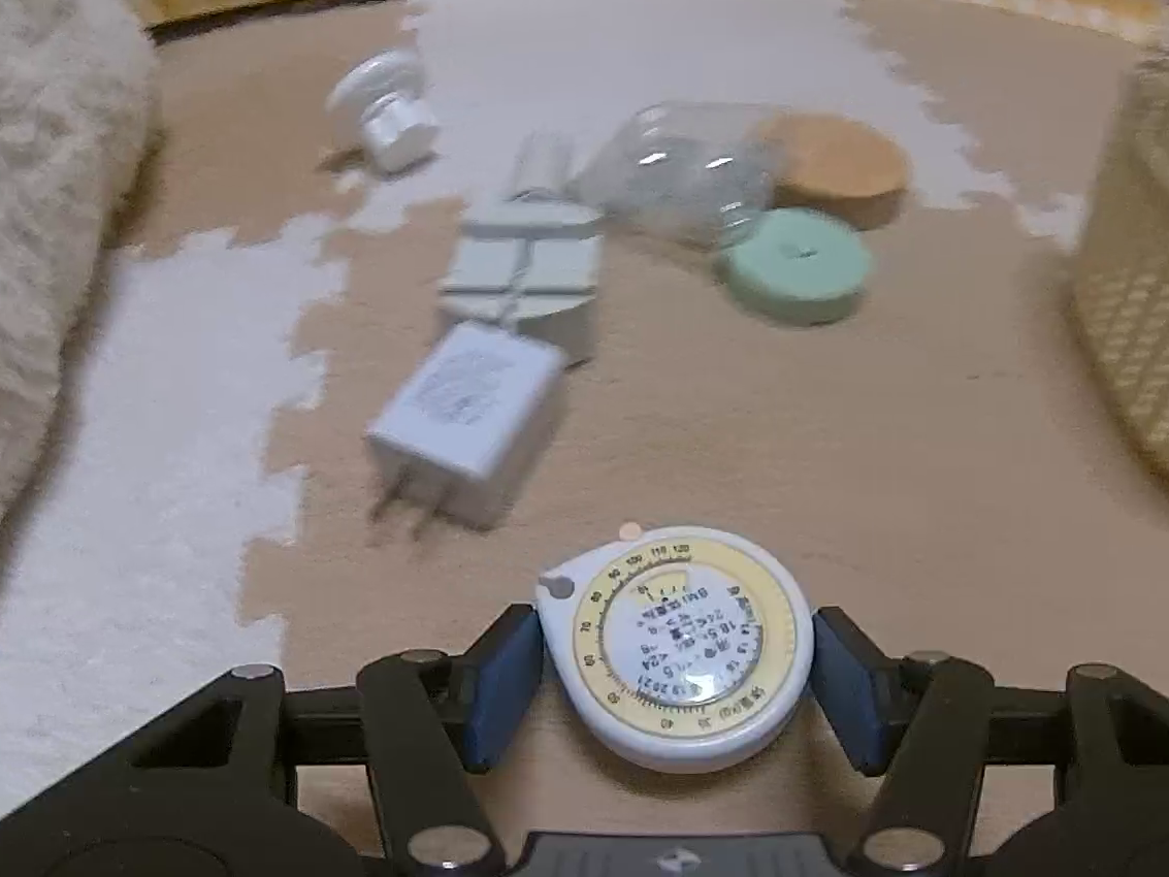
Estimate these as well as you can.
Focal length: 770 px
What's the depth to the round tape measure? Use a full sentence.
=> Relative to the camera, the round tape measure sits at a depth of 14.2 centimeters.
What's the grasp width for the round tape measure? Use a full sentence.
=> To grasp the round tape measure, the gripper must open about 4.9 centimeters.
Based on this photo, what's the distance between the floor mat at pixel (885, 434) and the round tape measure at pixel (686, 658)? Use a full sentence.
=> The actual distance between the floor mat and the round tape measure is close to 11.1 centimeters.
